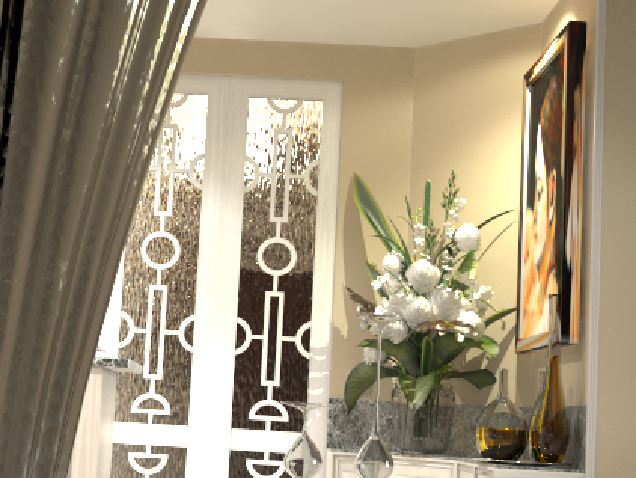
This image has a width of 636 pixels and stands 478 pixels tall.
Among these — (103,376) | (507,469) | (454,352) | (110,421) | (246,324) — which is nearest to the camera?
(103,376)

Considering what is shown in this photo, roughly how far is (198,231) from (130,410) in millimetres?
658

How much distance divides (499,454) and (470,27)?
5.06 feet

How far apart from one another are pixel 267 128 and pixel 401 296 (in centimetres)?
86

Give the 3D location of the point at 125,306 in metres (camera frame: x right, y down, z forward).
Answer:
(-0.66, 0.23, 4.55)

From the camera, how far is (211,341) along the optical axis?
454 cm

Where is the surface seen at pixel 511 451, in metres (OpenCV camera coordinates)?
(0.51, 0.56, 3.57)

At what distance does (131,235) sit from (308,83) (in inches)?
32.0

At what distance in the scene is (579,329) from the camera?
144 inches

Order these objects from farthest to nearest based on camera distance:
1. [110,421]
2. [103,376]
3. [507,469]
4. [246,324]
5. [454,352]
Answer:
[246,324]
[454,352]
[507,469]
[110,421]
[103,376]

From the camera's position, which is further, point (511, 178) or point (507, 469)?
point (511, 178)

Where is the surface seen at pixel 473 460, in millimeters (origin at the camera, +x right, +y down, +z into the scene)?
(438, 627, 3813)

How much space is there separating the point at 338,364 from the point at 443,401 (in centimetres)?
51

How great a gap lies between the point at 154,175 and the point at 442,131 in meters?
1.00

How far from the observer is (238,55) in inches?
184

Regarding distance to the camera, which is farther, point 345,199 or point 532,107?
point 345,199

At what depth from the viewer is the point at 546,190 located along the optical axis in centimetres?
392

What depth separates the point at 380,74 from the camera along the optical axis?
469 centimetres

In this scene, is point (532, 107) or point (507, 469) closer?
point (507, 469)

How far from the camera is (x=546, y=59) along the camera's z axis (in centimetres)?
396

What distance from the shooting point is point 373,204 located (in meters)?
4.54

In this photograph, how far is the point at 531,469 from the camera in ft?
11.4

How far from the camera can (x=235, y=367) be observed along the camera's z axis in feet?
14.9
